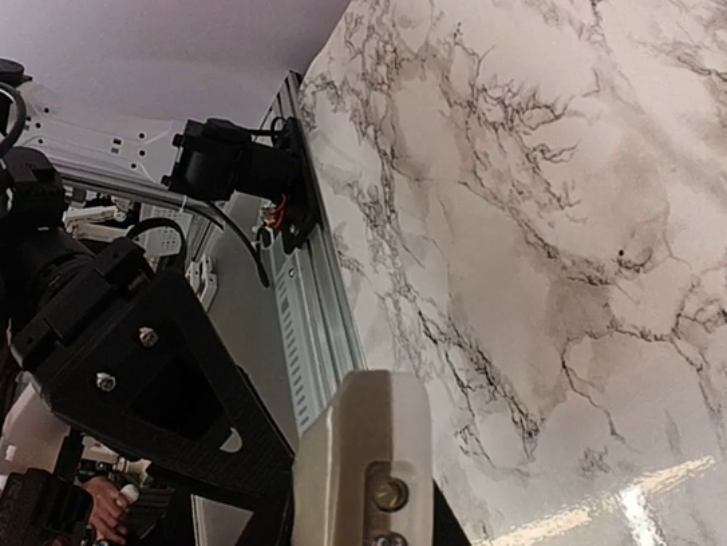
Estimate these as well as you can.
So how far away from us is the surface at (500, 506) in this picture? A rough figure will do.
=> 23 centimetres
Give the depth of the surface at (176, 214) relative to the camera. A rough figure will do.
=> 98 centimetres
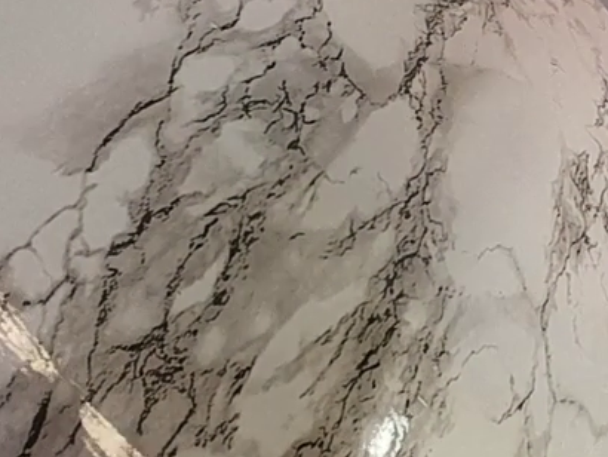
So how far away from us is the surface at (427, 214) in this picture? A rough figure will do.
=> 17 centimetres
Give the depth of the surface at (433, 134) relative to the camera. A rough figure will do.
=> 19 centimetres
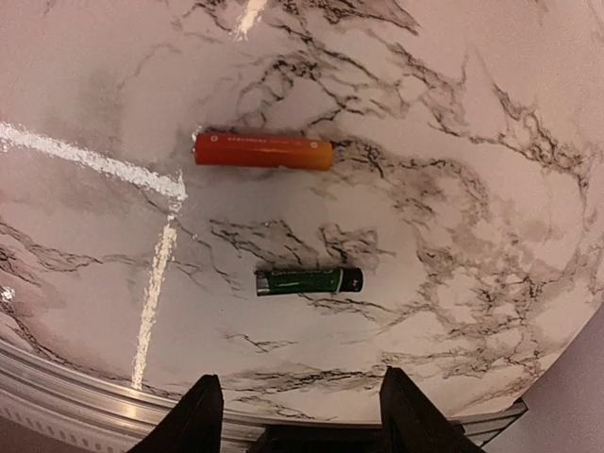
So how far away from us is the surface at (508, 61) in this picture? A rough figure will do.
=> 10 centimetres
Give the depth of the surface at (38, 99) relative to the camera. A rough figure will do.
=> 8 centimetres
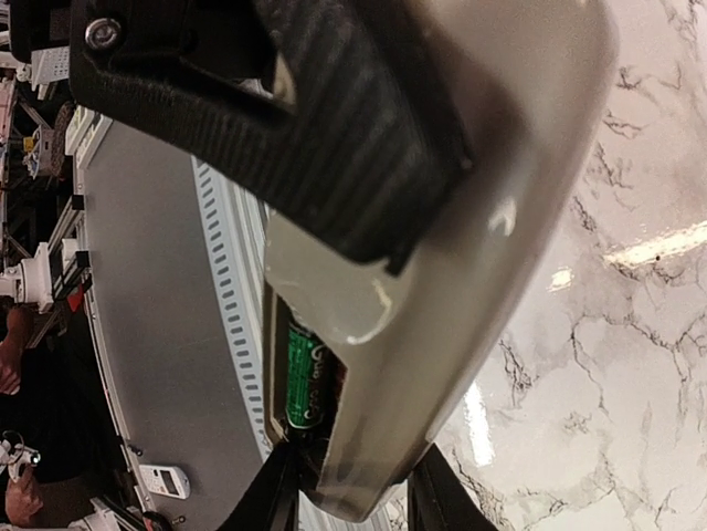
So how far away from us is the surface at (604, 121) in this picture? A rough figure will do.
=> 16 centimetres
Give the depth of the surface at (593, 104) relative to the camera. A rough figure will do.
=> 3 centimetres
